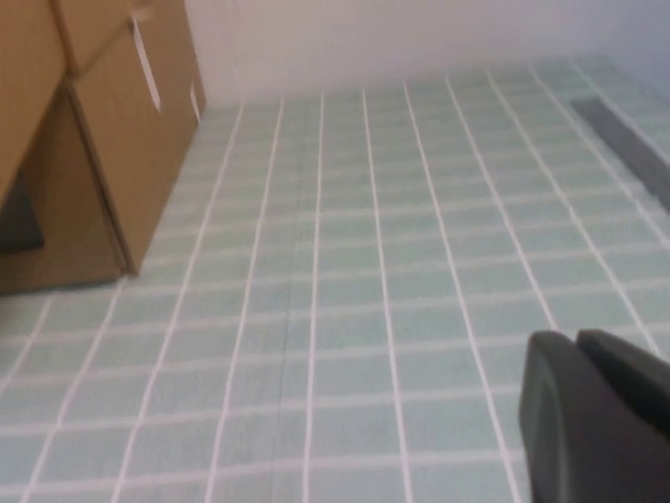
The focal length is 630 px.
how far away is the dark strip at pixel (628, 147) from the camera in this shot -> 57.0 centimeters
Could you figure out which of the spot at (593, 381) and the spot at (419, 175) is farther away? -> the spot at (419, 175)
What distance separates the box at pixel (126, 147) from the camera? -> 47.5 centimeters
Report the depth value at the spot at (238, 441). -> 33.6 centimeters
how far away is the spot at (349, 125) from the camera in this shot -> 68.0 centimeters
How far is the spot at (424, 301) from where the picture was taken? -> 41.5 centimeters
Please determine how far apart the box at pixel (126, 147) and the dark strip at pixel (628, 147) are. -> 43.0 centimeters
